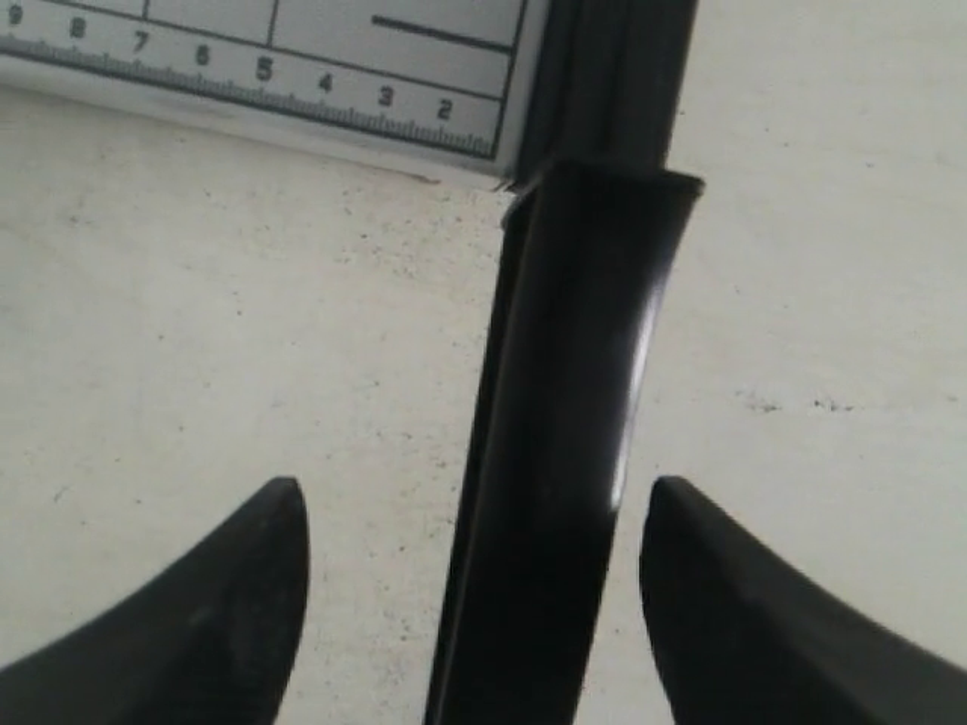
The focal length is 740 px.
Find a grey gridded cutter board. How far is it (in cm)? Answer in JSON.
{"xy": [401, 83], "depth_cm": 12.3}
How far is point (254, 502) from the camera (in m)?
0.105
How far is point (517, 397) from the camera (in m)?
0.095
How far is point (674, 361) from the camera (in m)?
0.169
